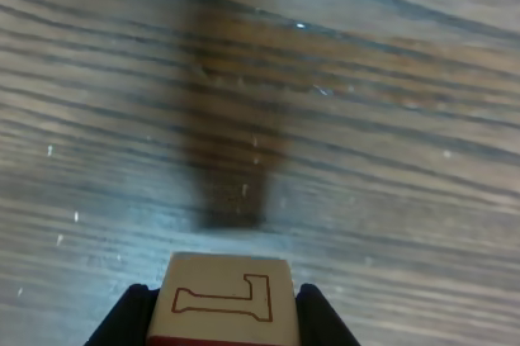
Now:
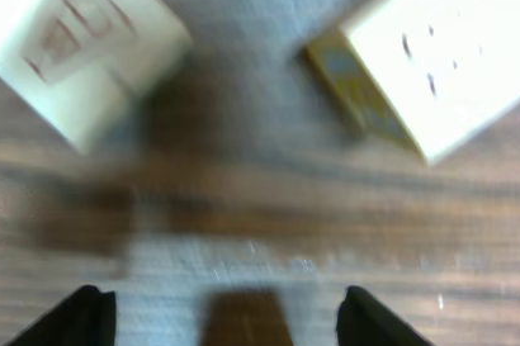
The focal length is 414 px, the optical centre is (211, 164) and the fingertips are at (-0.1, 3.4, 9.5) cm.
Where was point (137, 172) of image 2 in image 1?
out of view
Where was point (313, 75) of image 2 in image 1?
out of view
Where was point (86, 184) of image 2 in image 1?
out of view
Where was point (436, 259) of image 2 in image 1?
[454, 108]
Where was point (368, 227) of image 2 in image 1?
[393, 63]
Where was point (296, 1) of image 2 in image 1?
out of view
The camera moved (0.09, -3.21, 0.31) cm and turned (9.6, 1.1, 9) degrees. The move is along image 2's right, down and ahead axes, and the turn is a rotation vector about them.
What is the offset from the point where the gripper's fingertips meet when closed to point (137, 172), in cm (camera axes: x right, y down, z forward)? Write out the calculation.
Same point in image 1: out of view, so can't triangulate
Depth by eye ≈ 10.6 cm
Right of the camera = (x - centre x) · depth / focal length = (137 - 211) · 10.6 / 414 = -1.9 cm
Down from the camera = (y - centre y) · depth / focal length = (172 - 164) · 10.6 / 414 = 0.2 cm
Offset = (right, down, depth) - fingertips = (-1.9, 0.2, 10.6) - (-0.1, 3.4, 9.5) = (-1.8, -3.2, 1.1) cm
Between the fingers? no
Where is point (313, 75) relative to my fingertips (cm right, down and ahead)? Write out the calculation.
Same point in image 1: out of view, so can't triangulate
Depth by eye ≈ 10.1 cm
Right of the camera = (x - centre x) · depth / focal length = (313 - 211) · 10.1 / 414 = 2.5 cm
Down from the camera = (y - centre y) · depth / focal length = (75 - 164) · 10.1 / 414 = -2.2 cm
Offset = (right, down, depth) - fingertips = (2.5, -2.2, 10.1) - (-0.1, 3.4, 9.5) = (2.6, -5.6, 0.6) cm
Between the fingers? no
